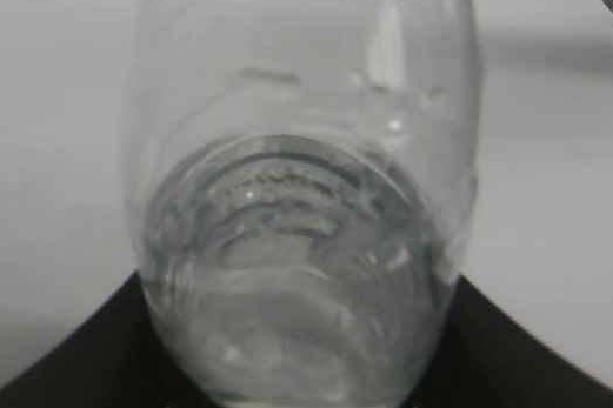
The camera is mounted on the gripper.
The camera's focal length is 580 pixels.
For the fingertips to be even with the bottle, the arm must advance 17.1 cm.
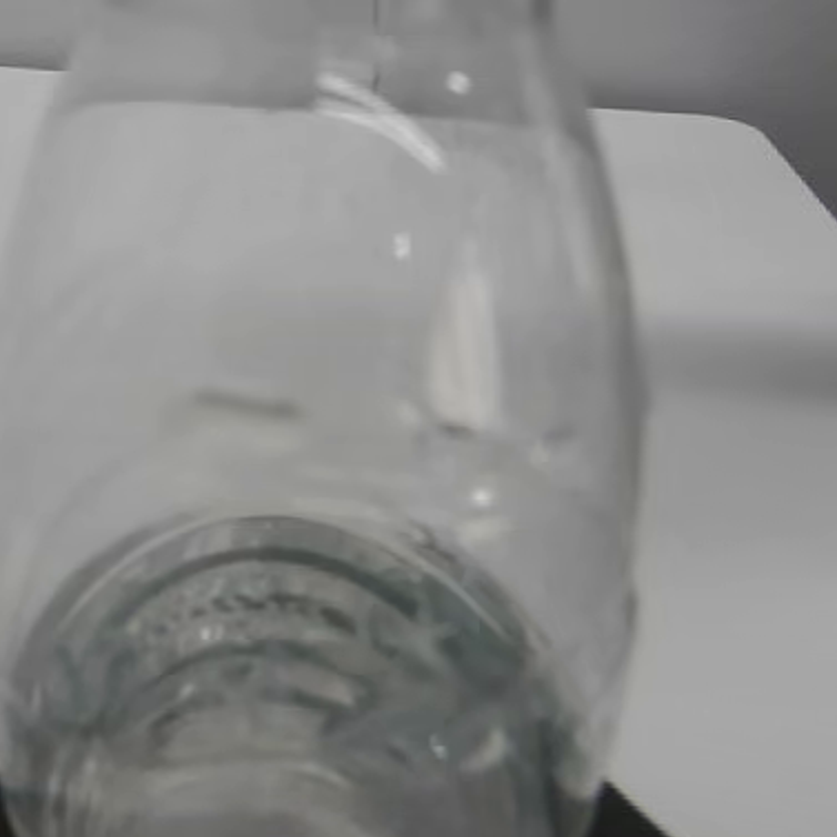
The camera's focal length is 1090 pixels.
For the fingertips to be even with the bottle, the arm must advance 16.9 cm.
